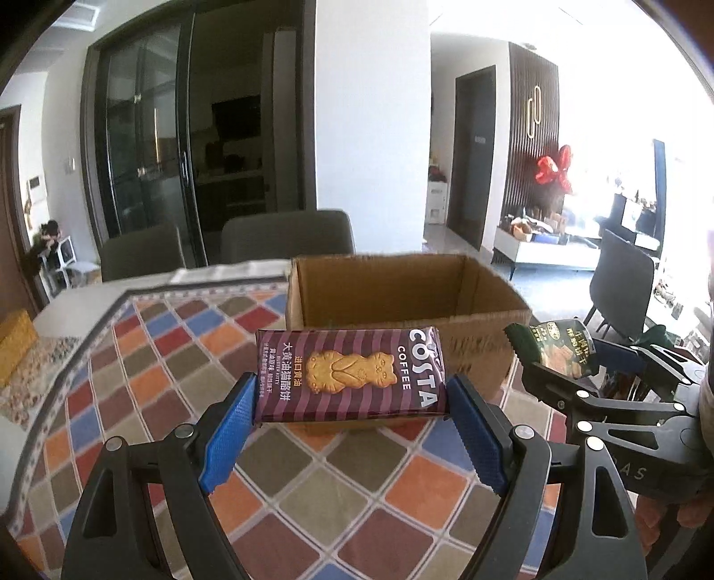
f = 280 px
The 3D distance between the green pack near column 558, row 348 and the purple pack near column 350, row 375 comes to 13.8 centimeters.
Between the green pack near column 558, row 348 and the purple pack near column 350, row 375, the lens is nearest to the purple pack.
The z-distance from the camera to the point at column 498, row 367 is 25.7 centimeters.
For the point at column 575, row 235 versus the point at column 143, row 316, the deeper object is the point at column 575, row 235.
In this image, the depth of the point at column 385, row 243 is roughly 151.5 centimeters.
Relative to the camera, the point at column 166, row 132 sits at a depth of 107.2 centimeters.
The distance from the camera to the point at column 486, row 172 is 249.6 centimeters.
